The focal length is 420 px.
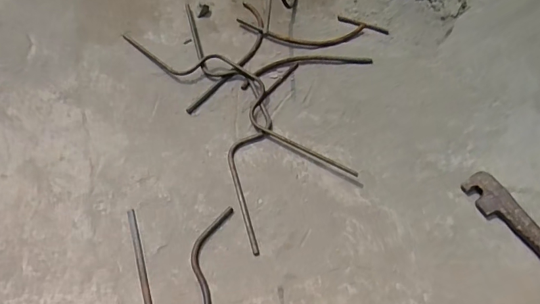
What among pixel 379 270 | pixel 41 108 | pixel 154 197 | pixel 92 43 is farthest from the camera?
pixel 92 43

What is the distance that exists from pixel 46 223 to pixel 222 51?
0.37m

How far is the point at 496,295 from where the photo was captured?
478mm

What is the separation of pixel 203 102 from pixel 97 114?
0.16m

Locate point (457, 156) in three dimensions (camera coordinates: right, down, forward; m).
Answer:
(0.250, 0.007, 0.557)

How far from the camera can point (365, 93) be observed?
24.73 inches

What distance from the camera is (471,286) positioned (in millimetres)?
487

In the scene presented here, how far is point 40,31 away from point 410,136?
25.02 inches

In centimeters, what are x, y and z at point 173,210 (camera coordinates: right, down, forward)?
(-12.9, 7.7, 55.5)

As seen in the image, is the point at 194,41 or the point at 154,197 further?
the point at 194,41

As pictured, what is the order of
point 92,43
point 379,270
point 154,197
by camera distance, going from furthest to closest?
point 92,43 → point 154,197 → point 379,270

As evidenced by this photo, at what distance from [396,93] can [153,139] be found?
0.36 meters

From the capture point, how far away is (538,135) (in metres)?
0.55

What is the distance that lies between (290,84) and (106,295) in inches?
15.58

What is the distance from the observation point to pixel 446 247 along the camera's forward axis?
20.09 inches

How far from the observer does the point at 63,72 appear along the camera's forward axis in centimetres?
67.9

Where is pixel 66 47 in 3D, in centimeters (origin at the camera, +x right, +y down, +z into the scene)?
(-34.2, -17.6, 70.2)

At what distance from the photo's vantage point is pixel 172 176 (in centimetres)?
58.1

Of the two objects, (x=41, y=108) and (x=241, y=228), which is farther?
(x=41, y=108)

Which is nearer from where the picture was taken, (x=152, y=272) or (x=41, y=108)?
(x=152, y=272)

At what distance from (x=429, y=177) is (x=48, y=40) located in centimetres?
64.8

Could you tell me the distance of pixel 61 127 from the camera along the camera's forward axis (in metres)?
0.62

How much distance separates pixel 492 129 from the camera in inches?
22.18
